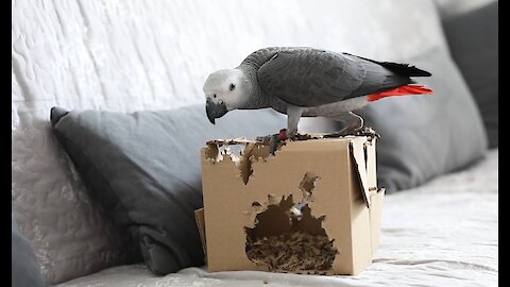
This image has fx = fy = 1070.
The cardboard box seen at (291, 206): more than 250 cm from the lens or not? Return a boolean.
false

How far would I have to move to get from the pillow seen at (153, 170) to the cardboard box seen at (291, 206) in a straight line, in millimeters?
207 mm

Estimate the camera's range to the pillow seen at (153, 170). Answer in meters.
1.534 m

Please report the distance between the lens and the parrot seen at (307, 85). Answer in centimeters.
145.8 cm

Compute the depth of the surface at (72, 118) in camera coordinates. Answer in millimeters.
1533 mm

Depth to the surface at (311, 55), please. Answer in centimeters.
147.2 cm

